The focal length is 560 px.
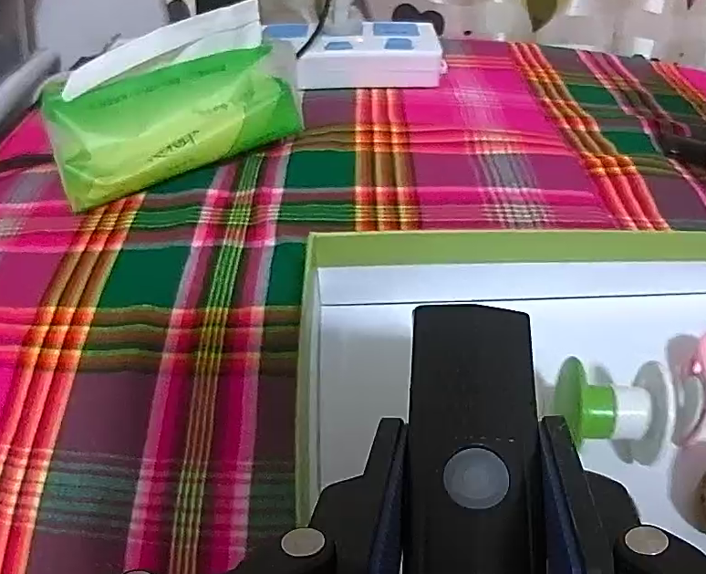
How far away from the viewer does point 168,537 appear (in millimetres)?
153

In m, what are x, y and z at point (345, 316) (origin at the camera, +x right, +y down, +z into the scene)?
(-0.003, 0.011, 0.213)

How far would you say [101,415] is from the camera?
184 mm

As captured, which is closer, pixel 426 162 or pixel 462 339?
pixel 462 339

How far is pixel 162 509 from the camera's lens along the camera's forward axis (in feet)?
0.524

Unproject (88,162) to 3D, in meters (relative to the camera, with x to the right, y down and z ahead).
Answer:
(-0.137, -0.061, 0.259)

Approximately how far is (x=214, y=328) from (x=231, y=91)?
0.451 feet

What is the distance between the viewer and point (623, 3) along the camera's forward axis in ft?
1.408

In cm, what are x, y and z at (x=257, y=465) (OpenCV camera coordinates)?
(-3.2, 5.6, 17.1)

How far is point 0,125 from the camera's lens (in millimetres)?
400

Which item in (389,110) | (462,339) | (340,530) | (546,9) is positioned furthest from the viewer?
(546,9)

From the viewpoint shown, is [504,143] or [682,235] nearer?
[682,235]

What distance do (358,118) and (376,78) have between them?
0.050 m

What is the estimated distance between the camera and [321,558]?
77 mm

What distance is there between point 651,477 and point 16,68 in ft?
1.975

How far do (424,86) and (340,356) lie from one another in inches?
9.37

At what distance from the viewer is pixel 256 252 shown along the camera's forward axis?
0.796 ft

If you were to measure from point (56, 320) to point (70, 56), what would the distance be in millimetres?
434

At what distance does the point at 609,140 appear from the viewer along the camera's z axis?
0.322m

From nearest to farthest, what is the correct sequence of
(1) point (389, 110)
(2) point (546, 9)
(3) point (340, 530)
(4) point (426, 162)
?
(3) point (340, 530)
(4) point (426, 162)
(1) point (389, 110)
(2) point (546, 9)

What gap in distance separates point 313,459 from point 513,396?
68 millimetres

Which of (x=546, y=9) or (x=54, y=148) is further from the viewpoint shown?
(x=546, y=9)

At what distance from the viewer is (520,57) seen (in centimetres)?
42.5
